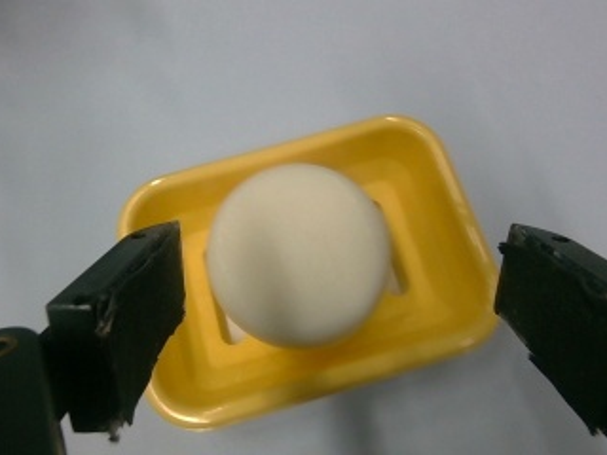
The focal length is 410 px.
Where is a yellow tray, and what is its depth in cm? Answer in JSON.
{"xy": [222, 382], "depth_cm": 15.6}
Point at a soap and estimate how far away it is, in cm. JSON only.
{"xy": [298, 251], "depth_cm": 13.6}
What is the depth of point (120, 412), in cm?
6.4
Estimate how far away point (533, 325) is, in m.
0.08
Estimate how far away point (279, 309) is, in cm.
13.2
